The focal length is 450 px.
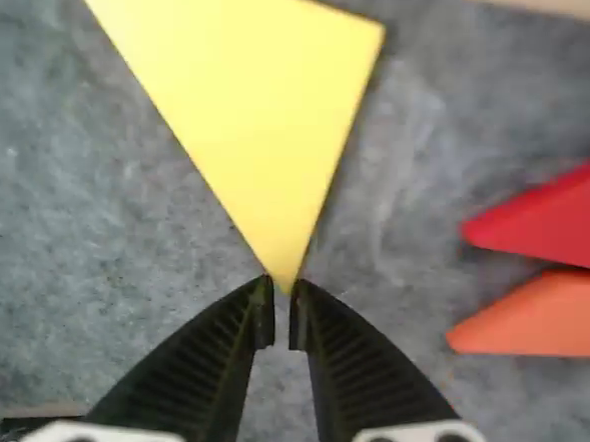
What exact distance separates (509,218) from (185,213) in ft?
0.28

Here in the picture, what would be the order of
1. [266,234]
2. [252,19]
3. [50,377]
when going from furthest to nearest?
1. [50,377]
2. [266,234]
3. [252,19]

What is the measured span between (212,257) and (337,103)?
0.06 m

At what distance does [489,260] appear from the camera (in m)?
0.13

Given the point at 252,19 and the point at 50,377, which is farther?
the point at 50,377

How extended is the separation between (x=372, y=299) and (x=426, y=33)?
77mm

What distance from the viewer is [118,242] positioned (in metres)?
0.13

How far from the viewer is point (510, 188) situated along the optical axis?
0.12m

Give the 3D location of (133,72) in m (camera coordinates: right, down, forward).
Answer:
(-0.039, -0.036, 0.109)

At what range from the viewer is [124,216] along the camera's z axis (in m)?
0.13

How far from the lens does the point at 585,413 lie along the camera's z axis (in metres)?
0.16

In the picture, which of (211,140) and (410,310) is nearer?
(211,140)

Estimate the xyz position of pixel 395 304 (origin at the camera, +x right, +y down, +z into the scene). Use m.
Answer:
(0.031, 0.026, 0.141)

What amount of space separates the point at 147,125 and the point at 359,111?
0.177 ft

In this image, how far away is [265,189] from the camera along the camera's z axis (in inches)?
4.78

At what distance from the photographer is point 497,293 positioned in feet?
0.46

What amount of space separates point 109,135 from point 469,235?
9.9 cm

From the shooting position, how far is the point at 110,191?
12.5 cm

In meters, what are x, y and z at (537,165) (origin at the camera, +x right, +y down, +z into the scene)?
(0.064, -0.015, 0.121)

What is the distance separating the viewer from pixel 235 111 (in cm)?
11.2

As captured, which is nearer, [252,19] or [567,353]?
[252,19]

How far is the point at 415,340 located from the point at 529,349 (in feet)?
0.11

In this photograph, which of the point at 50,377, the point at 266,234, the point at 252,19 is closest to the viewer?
the point at 252,19
